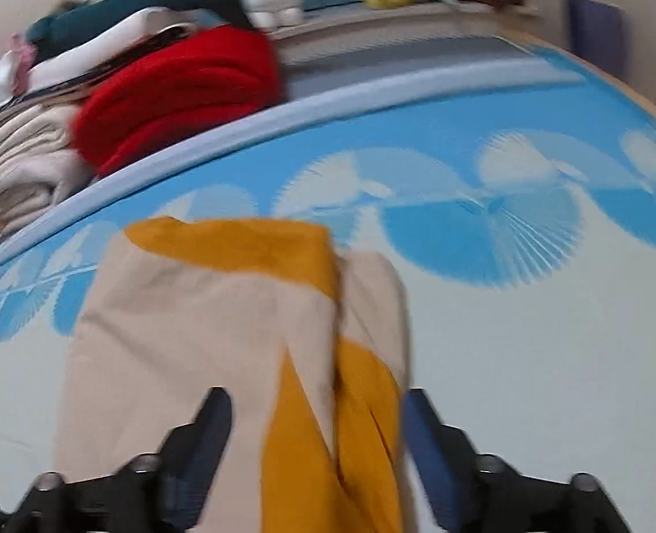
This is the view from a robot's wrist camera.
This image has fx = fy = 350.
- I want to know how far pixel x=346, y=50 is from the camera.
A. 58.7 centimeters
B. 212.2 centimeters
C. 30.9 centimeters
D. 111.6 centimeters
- D
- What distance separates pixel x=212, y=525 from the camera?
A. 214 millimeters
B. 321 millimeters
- A
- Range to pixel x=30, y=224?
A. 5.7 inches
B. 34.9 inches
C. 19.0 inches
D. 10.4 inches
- B
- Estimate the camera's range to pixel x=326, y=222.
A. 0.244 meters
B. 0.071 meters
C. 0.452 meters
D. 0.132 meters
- C
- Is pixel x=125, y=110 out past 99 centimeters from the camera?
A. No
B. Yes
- A
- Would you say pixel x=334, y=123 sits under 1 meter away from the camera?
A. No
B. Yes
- B
